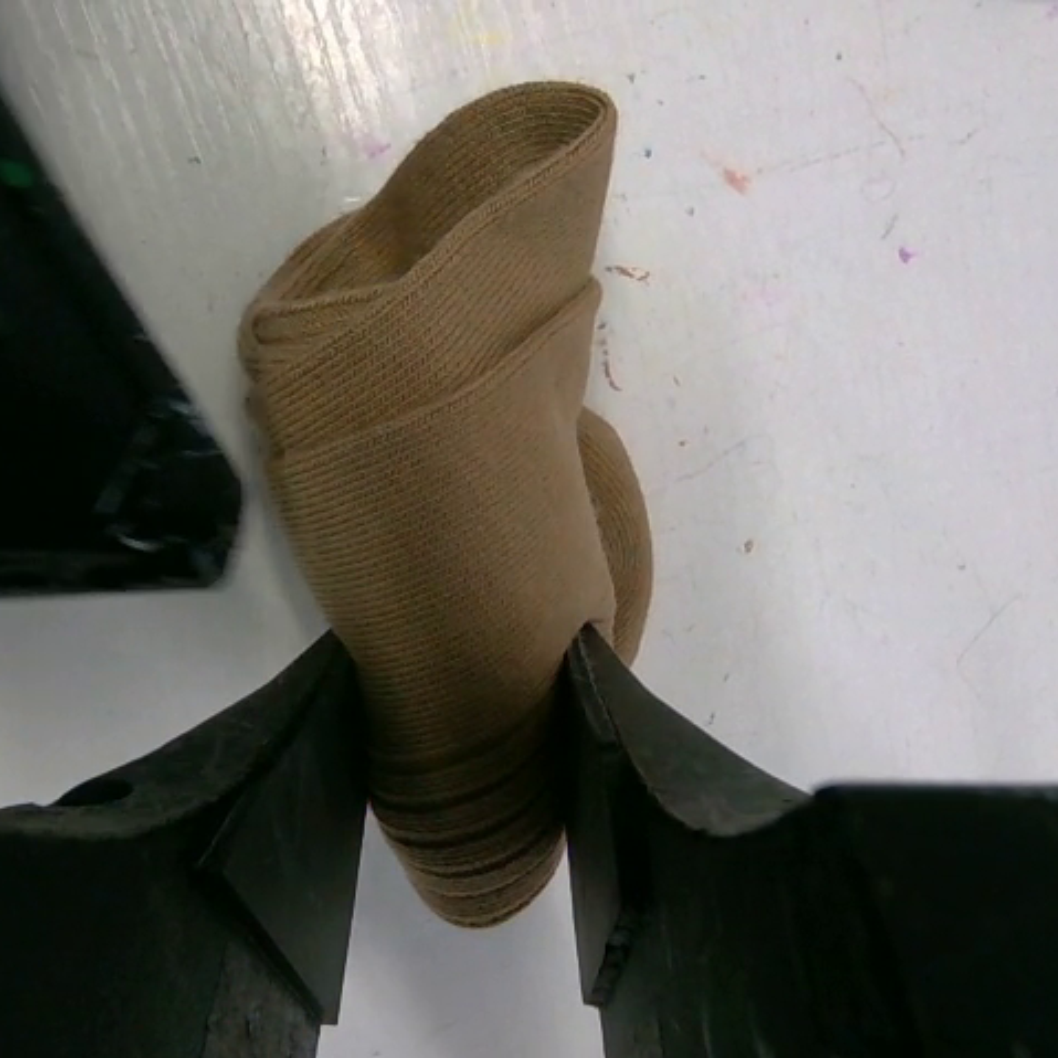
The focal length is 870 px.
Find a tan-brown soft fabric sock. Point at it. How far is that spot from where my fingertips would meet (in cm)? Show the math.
Where the fingertips would meet: pixel (466, 633), depth ≈ 14.9 cm
Tan-brown soft fabric sock: pixel (462, 509), depth ≈ 10.8 cm
Ahead = object depth - fingertip depth = 10.8 - 14.9 = -4.1 cm
Right of the fingertips ≈ 0.1 cm
Down from the fingertips ≈ -2.1 cm
Distance = √(ahead² + right² + down²) = √((-4.1)² + 0.1² + (-2.1)²) = 4.6 cm
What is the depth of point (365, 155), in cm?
14.6
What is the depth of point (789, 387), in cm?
17.7
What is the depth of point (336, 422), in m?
0.10
